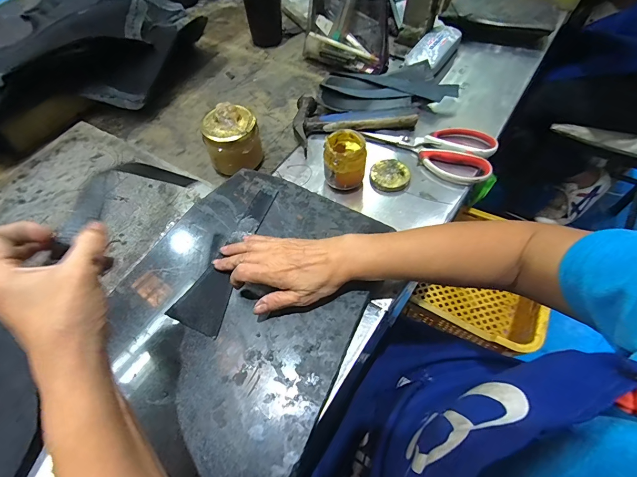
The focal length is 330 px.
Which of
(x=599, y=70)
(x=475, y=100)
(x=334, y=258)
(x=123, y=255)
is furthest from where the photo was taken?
(x=599, y=70)

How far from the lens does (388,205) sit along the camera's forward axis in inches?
18.60

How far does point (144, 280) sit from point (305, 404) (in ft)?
0.742

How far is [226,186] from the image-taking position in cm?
45.4

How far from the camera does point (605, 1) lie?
1.705m

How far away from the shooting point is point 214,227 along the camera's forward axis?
16.47 inches

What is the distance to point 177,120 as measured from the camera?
61.9cm

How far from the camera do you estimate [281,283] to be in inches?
13.40

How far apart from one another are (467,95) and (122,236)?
0.608 metres

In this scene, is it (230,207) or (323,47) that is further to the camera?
(323,47)

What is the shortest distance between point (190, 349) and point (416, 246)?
25.6cm

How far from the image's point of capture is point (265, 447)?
0.305m

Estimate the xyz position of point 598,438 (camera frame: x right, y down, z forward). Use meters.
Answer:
(0.149, 0.106, 0.188)

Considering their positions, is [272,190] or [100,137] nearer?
[272,190]

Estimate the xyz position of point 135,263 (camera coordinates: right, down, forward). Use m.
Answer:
(-0.224, 0.031, 0.398)

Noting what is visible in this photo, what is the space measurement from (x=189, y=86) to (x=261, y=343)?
0.575 m

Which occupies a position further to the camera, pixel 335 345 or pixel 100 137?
pixel 100 137

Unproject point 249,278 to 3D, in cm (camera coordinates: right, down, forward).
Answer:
(-7.0, 4.0, 33.3)

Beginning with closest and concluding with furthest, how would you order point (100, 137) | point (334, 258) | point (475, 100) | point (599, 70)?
point (334, 258) → point (100, 137) → point (475, 100) → point (599, 70)

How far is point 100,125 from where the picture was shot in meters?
0.611

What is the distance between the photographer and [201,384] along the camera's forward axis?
13.01 inches

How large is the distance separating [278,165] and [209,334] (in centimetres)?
29.6

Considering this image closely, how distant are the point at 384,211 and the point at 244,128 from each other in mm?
234
